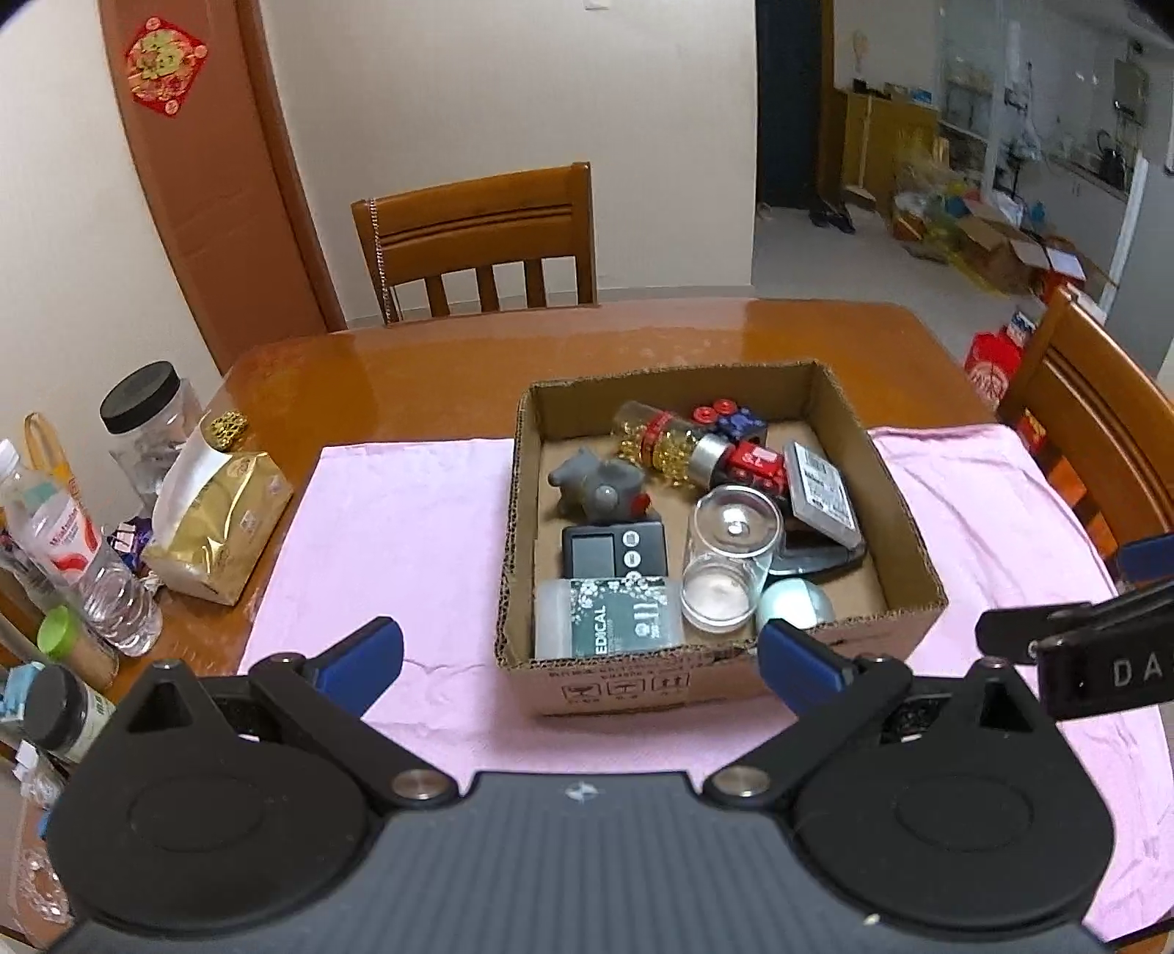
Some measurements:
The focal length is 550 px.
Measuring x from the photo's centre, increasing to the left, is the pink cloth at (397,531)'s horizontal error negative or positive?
Positive
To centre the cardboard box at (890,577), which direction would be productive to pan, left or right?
Right
